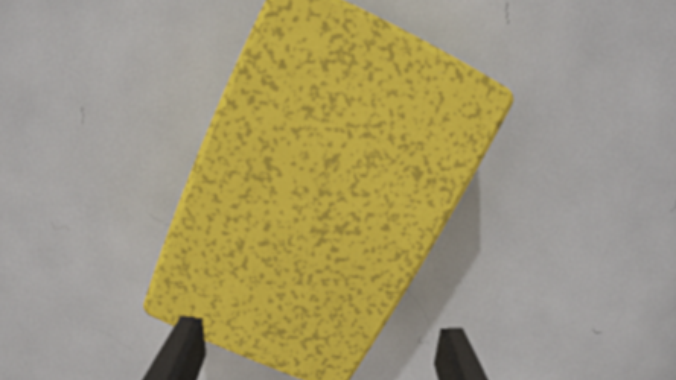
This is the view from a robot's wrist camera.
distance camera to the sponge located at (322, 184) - 12 cm
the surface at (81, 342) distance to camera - 18 cm
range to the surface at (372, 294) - 13 cm
